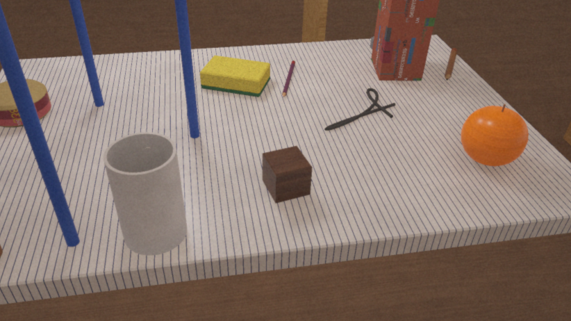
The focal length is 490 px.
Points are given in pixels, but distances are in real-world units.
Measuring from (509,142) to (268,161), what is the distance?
11.34 inches

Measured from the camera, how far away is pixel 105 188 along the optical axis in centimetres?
58.0

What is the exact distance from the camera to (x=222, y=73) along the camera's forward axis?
75.2 cm

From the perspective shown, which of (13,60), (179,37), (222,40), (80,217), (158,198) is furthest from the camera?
(222,40)

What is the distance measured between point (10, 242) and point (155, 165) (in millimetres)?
174

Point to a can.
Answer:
[5,105]

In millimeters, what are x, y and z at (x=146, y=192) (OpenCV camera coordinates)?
(-128, 29, 449)

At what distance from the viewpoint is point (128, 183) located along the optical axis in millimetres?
441

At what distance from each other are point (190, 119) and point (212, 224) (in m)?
0.17

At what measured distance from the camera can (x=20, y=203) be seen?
55.5cm

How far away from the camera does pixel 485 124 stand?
59.6cm

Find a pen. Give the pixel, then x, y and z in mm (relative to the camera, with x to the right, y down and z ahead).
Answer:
(288, 78), at (5, -132, 792)

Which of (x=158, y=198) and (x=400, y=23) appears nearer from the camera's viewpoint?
(x=158, y=198)

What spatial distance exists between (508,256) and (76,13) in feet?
4.53

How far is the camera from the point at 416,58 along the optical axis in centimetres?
78.7

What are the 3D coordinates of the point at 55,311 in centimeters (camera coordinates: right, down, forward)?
(-62.0, 40.7, 130.3)

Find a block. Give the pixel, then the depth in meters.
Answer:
(286, 174), 0.544 meters

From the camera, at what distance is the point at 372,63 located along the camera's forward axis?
856 millimetres

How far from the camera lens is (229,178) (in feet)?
1.97

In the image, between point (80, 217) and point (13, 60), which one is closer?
point (13, 60)
